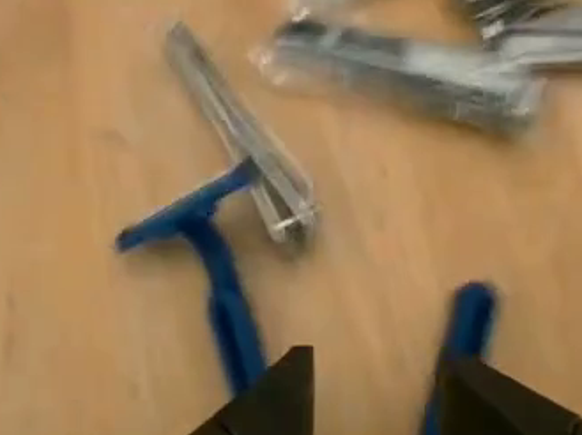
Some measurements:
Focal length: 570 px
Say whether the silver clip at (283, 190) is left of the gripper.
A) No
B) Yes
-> B) Yes
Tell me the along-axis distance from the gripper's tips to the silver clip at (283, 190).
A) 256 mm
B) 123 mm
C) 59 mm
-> C) 59 mm
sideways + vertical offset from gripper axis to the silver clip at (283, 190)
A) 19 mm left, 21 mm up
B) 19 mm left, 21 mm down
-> A) 19 mm left, 21 mm up
